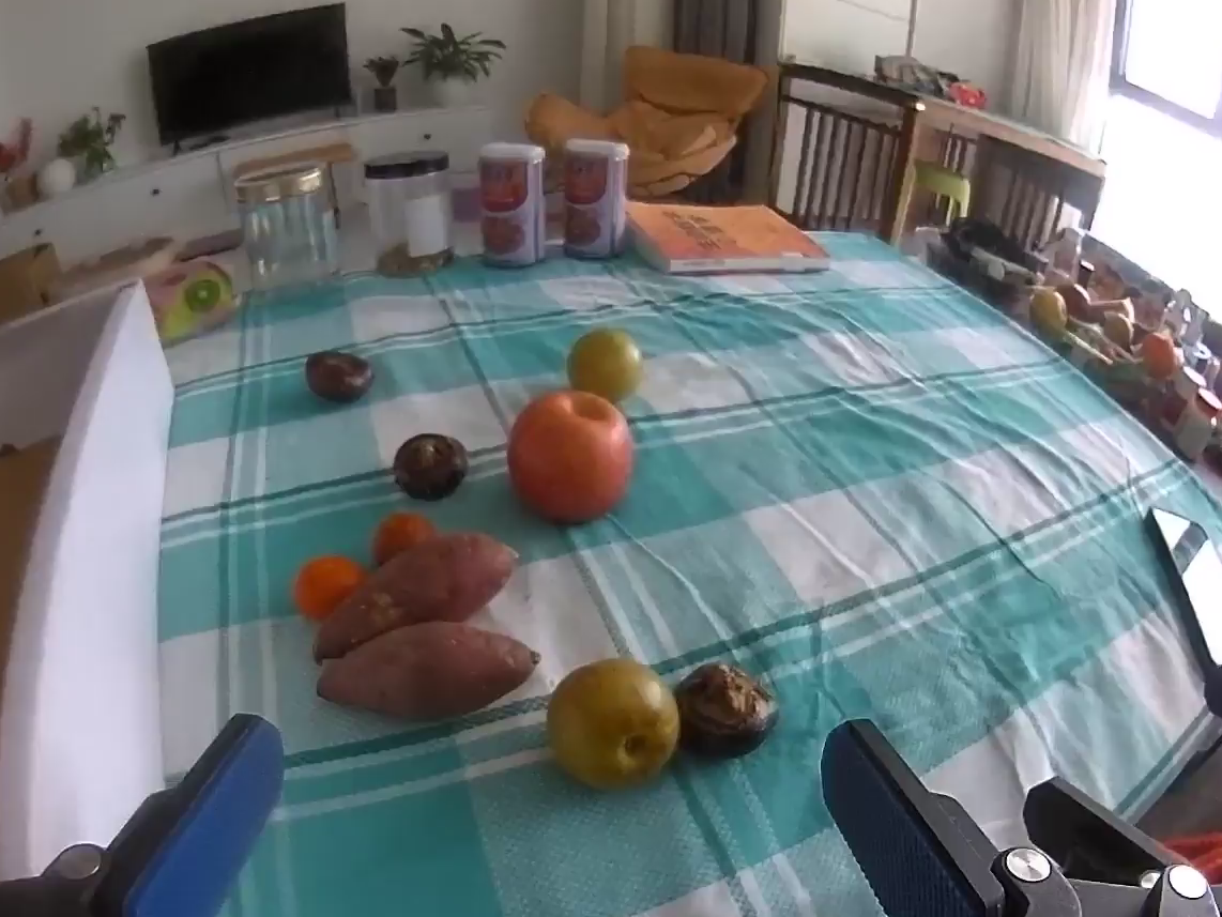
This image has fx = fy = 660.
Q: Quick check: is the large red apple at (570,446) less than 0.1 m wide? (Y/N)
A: Y
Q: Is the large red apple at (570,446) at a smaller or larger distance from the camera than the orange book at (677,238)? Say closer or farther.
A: closer
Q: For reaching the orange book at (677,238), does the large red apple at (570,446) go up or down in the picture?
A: up
